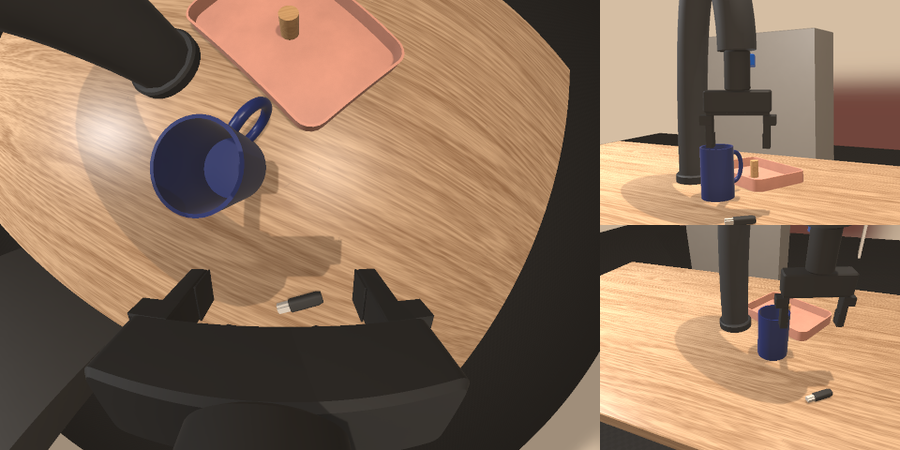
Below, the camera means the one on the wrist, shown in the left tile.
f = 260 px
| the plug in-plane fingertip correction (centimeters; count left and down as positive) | [-1.4, 7.6] |
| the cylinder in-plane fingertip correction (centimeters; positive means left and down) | [-0.3, -22.5] |
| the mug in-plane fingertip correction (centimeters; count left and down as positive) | [8.5, -8.4] |
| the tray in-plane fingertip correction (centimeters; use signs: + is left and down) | [-2.0, -19.5] |
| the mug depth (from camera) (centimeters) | 26.1 |
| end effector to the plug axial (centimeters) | 10.7 |
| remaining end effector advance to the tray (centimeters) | 12.4 |
